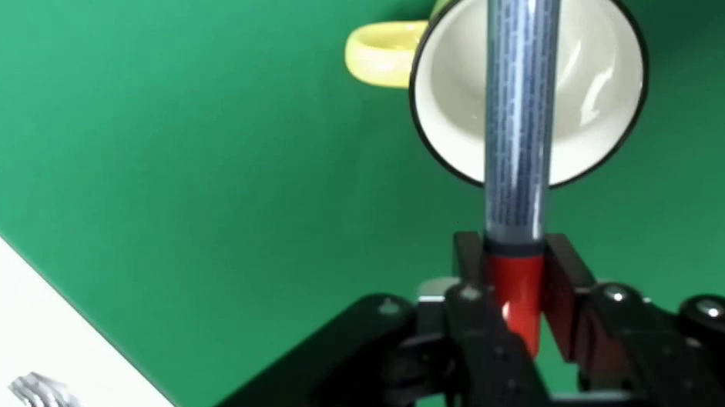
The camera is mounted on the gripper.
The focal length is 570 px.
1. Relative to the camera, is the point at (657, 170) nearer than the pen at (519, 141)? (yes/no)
no
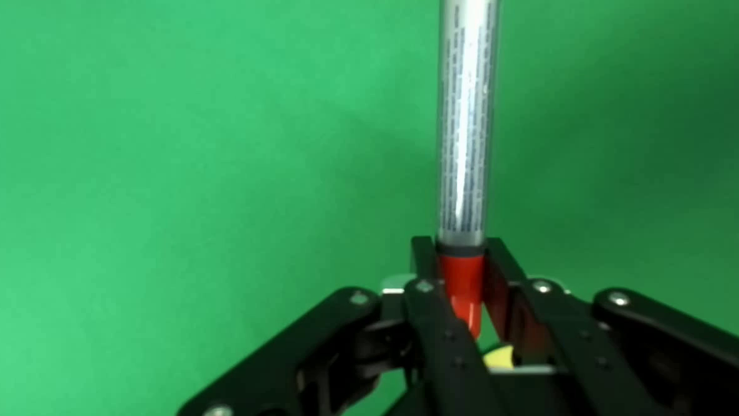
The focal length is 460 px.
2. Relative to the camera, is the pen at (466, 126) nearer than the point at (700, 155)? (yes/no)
yes
